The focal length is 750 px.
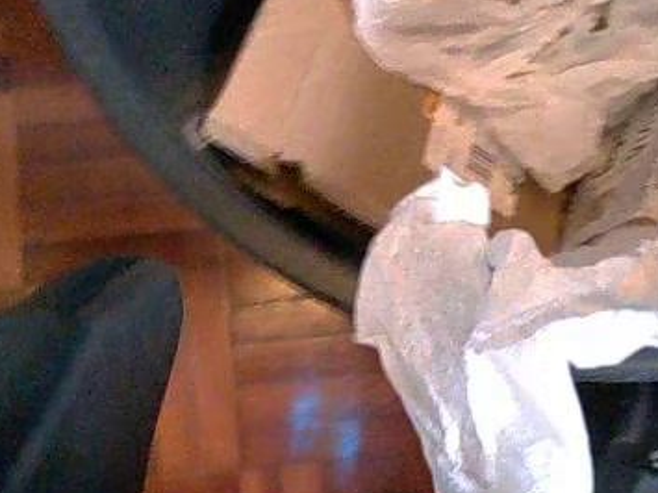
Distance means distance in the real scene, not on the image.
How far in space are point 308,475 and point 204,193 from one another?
1.704ft

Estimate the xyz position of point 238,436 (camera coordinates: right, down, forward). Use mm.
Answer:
(-75, 161, 645)

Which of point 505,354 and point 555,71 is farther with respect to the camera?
point 555,71

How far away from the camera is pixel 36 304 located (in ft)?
0.276

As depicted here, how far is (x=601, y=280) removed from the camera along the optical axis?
101mm

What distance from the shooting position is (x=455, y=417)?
0.333ft

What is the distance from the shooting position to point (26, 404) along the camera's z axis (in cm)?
6.8

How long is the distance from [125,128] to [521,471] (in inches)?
4.25

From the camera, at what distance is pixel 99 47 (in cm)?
16.5

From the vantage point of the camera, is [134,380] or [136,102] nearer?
[134,380]

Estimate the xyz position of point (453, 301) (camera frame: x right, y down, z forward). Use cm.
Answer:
(1.8, 0.8, 10.9)

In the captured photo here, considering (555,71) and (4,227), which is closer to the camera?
(555,71)

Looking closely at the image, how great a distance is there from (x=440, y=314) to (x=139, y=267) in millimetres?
42

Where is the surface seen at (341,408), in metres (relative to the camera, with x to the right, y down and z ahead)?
(0.012, 0.137, 0.633)

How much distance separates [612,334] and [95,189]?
614 mm

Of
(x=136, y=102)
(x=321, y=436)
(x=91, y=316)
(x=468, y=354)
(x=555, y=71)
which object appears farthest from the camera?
(x=321, y=436)

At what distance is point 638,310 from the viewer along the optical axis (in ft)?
0.314

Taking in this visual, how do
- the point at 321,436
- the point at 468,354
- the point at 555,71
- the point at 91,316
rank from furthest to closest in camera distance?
1. the point at 321,436
2. the point at 555,71
3. the point at 468,354
4. the point at 91,316

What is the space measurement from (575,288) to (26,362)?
0.068 metres

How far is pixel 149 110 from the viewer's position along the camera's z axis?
0.535ft

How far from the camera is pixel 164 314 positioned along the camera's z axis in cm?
10.1

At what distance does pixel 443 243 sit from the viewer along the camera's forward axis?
0.119 meters
